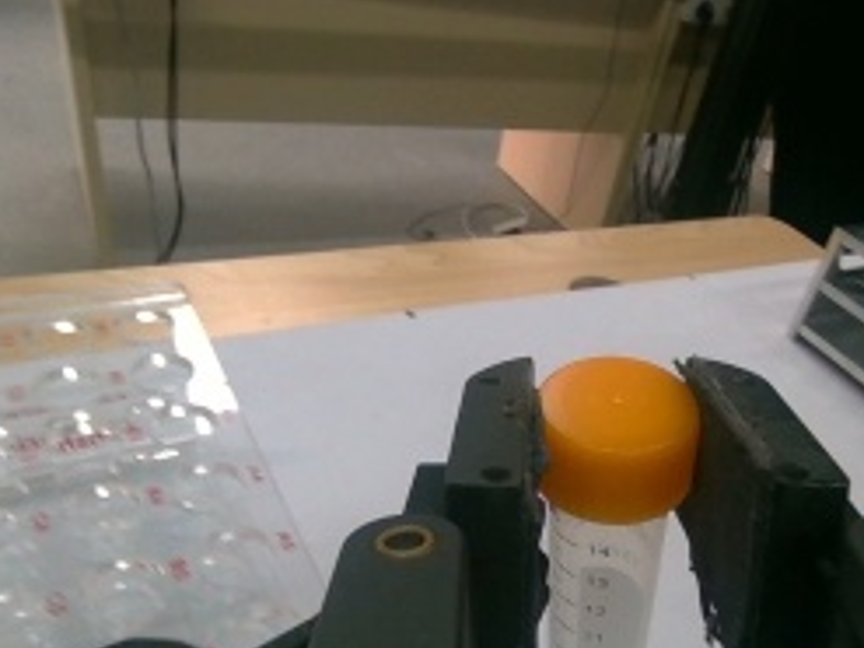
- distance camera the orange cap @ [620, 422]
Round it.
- approximately 4 inches
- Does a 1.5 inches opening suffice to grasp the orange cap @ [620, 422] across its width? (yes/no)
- yes
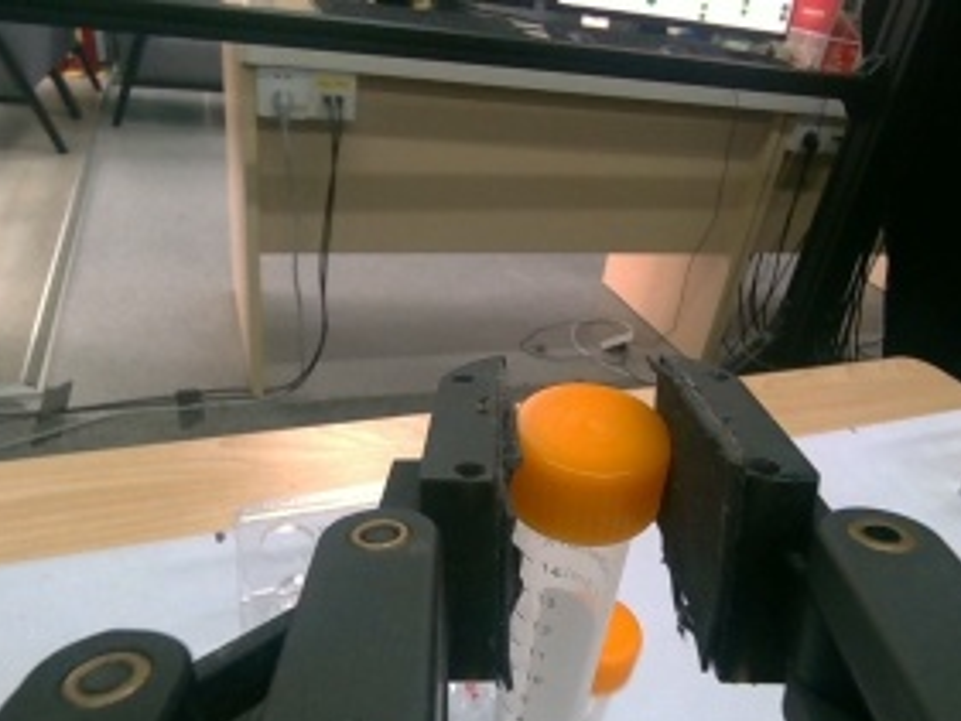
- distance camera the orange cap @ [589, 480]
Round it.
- approximately 4 inches
